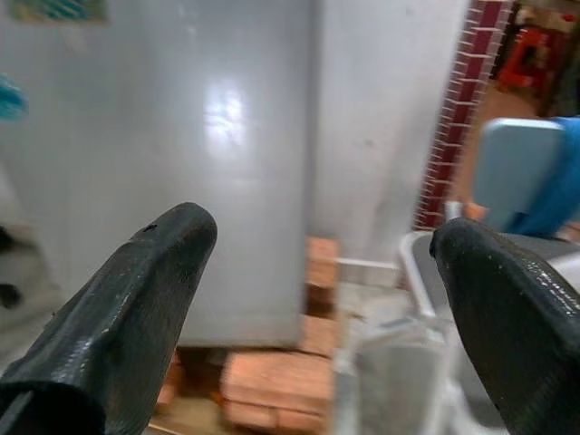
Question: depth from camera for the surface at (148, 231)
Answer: 8.1 centimeters.

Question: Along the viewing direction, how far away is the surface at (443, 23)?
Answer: 77.4 centimeters.

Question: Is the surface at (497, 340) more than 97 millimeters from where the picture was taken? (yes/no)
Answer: No.

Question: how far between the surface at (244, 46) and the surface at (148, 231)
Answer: 39.6 centimeters.

